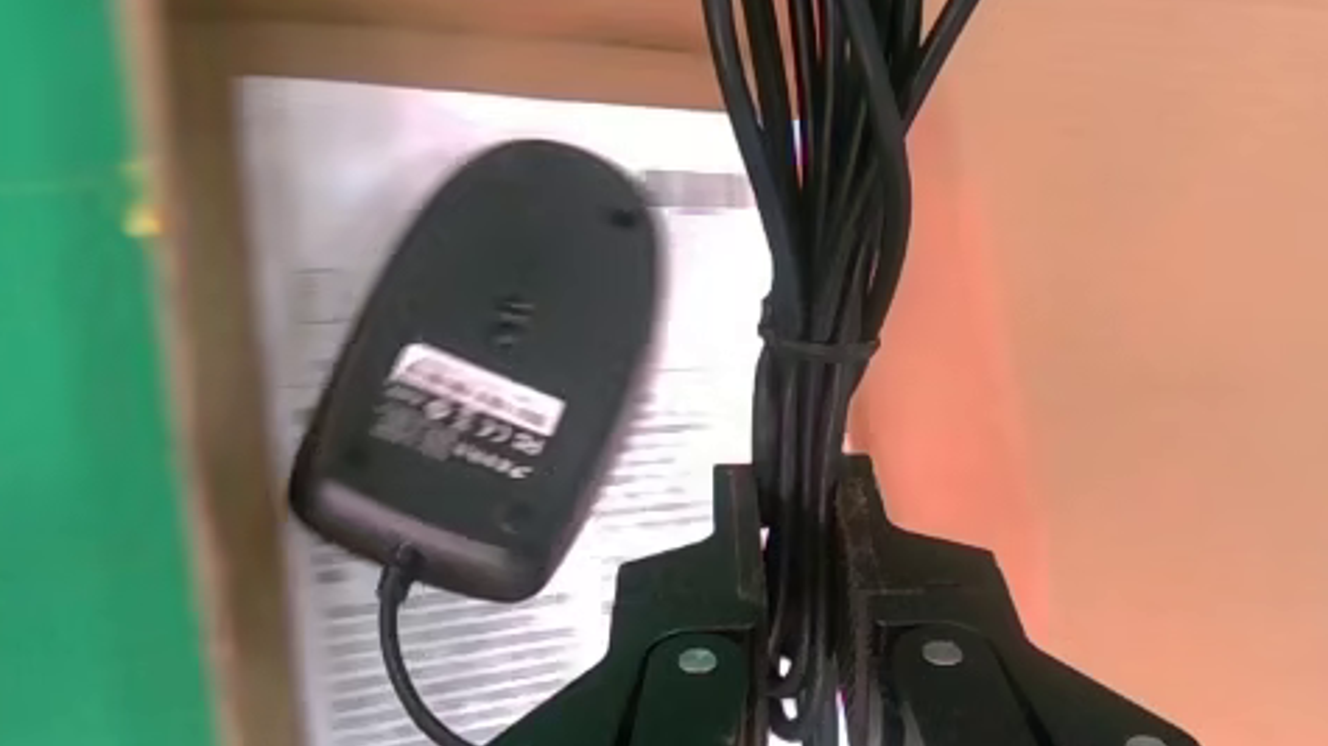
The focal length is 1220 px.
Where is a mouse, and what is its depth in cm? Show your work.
Position in the image: (490, 367)
Endpoints: (364, 300), (619, 428)
Size in pixels = √((619 − 364)² + (428 − 300)²) = 285 px
Actual size ≈ 6.0 cm
Depth = focal length × actual size / size in pixels = 1220 × 6.0 / 285 = 25.7 cm
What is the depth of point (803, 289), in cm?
13.4
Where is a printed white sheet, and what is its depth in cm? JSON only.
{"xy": [283, 227], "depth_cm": 26.3}
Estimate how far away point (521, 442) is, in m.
0.258
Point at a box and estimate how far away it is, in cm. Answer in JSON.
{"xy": [177, 367], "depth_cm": 23.5}
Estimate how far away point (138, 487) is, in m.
0.247
